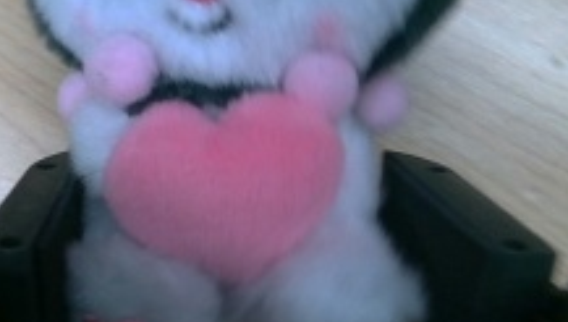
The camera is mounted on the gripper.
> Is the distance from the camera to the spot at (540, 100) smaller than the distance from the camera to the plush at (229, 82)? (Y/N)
N.
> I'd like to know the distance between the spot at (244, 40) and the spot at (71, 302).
1.8 in.
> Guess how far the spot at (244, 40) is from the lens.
3.1 in.
